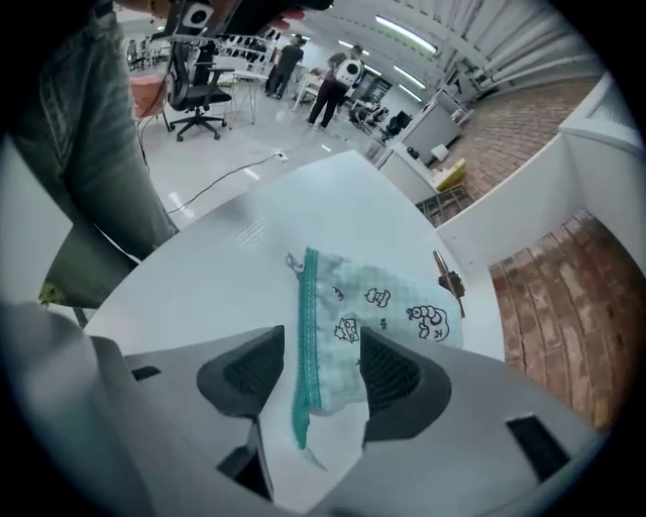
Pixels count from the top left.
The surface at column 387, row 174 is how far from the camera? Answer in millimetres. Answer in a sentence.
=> From where the picture was taken, the surface at column 387, row 174 is about 1085 mm away.
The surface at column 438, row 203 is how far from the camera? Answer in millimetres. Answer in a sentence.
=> From where the picture was taken, the surface at column 438, row 203 is about 905 mm away.
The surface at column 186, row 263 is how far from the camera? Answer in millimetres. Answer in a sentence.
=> From where the picture was taken, the surface at column 186, row 263 is about 111 mm away.
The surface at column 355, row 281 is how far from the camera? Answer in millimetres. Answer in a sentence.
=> From where the picture was taken, the surface at column 355, row 281 is about 158 mm away.
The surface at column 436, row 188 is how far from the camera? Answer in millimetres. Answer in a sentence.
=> From where the picture was taken, the surface at column 436, row 188 is about 1009 mm away.
